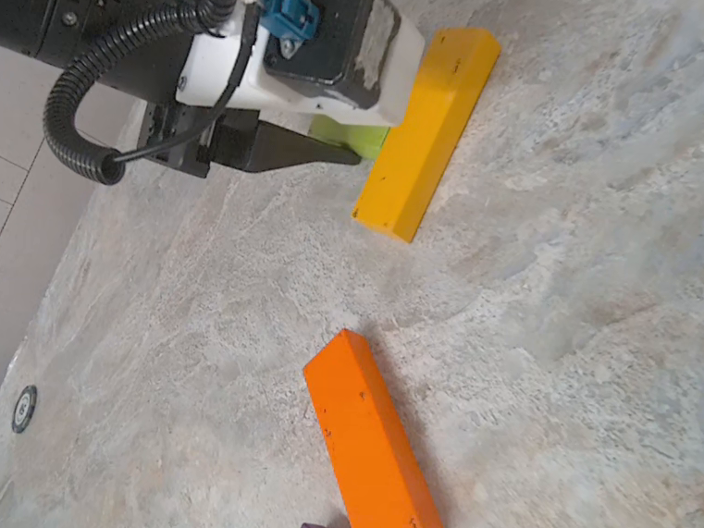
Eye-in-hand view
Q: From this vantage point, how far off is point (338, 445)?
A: Roughly 255 millimeters from the viewpoint.
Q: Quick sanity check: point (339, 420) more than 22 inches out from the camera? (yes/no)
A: No
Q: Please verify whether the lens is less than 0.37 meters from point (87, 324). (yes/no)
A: No
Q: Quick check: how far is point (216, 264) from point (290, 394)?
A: They're about 125 millimeters apart.
